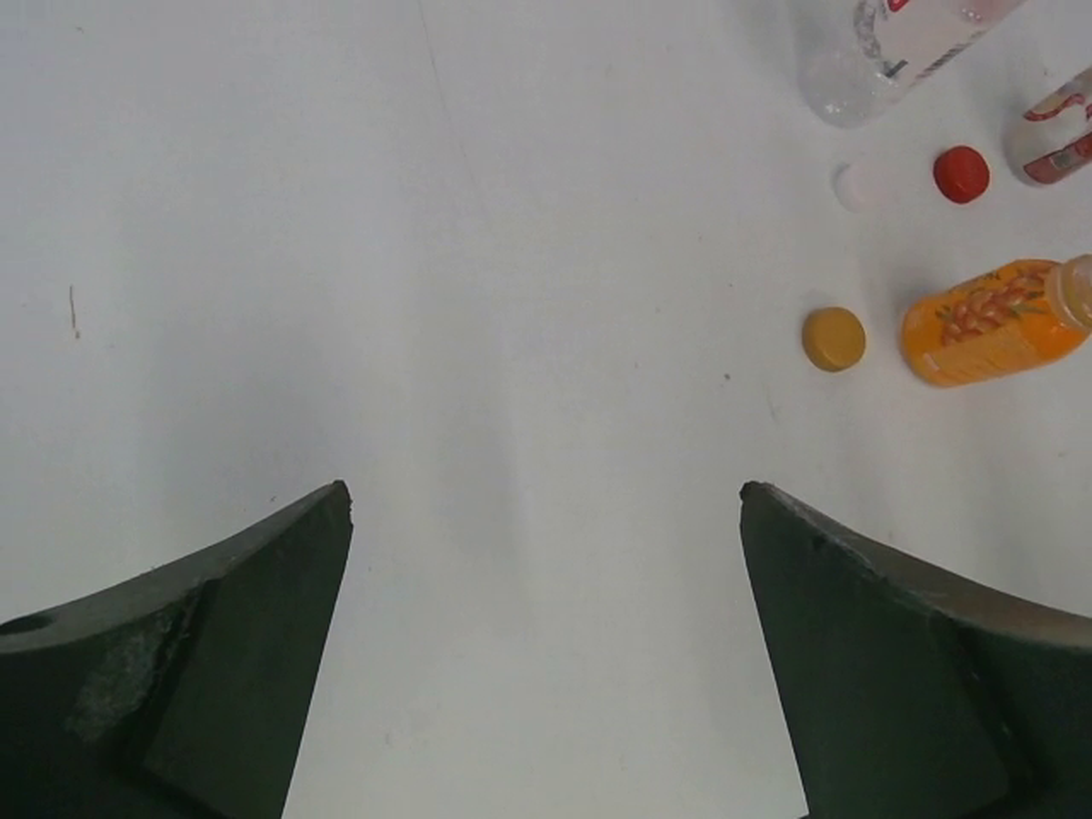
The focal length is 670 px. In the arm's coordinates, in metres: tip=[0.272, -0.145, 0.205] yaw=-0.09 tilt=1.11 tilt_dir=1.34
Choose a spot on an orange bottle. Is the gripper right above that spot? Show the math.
Orange bottle: at (1017, 316)
Going straight down, the gripper lands at: (436, 529)
Offset right in the picture ≈ 0.306 m
Offset up in the picture ≈ 0.116 m
Picture right, in the arm's axes = (cos(yaw), sin(yaw)) = (cos(-0.09), sin(-0.09)) = (0.996, -0.090)
Picture up, in the arm's axes = (-sin(yaw), cos(yaw)) = (0.090, 0.996)
Move = offset right · picture right + offset up · picture up = 0.306 · (0.996, -0.090) + 0.116 · (0.090, 0.996) = (0.315, 0.088) m
Target = tip + move = (0.272, -0.145) + (0.315, 0.088) = (0.587, -0.057) m
Distance to move = √(0.315² + 0.088²) = 0.327 m
Lined up (within 0.02 m)? 0.327 ≥ 0.02, so no
